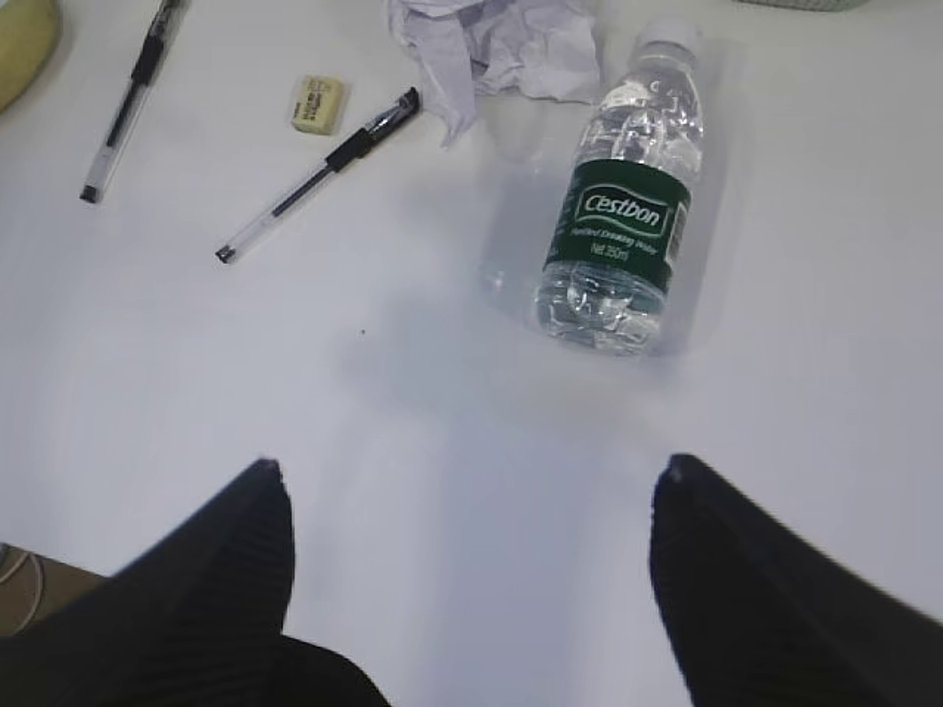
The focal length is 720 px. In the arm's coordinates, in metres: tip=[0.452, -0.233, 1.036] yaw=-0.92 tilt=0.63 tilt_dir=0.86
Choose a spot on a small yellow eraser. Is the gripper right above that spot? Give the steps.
Small yellow eraser: at (316, 103)
Going straight down, the gripper lands at: (533, 467)
Error right in the image: about -0.122 m
Error up in the image: about 0.211 m
Image right, in the arm's axes = (cos(yaw), sin(yaw)) = (cos(-0.92), sin(-0.92)) = (0.606, -0.796)
Image up, in the arm's axes = (-sin(yaw), cos(yaw)) = (0.796, 0.606)
Move = error right * image right + error up * image up = -0.122 * (0.606, -0.796) + 0.211 * (0.796, 0.606) = (0.094, 0.225) m
New position = tip + move = (0.452, -0.233) + (0.094, 0.225) = (0.546, -0.008) m
Length of the move = sqrt(0.094^2 + 0.225^2) = 0.244 m
Lined up (within 0.02 m)? 0.244 >= 0.02, so no
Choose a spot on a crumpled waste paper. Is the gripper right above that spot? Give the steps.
Crumpled waste paper: at (494, 50)
Going straight down, the gripper lands at: (533, 467)
Error right in the image: about -0.018 m
Error up in the image: about 0.239 m
Image right, in the arm's axes = (cos(yaw), sin(yaw)) = (cos(-0.92), sin(-0.92)) = (0.606, -0.796)
Image up, in the arm's axes = (-sin(yaw), cos(yaw)) = (0.796, 0.606)
Move = error right * image right + error up * image up = -0.018 * (0.606, -0.796) + 0.239 * (0.796, 0.606) = (0.179, 0.159) m
New position = tip + move = (0.452, -0.233) + (0.179, 0.159) = (0.631, -0.074) m
Length of the move = sqrt(0.179^2 + 0.159^2) = 0.239 m
Lined up (within 0.02 m)? 0.239 >= 0.02, so no
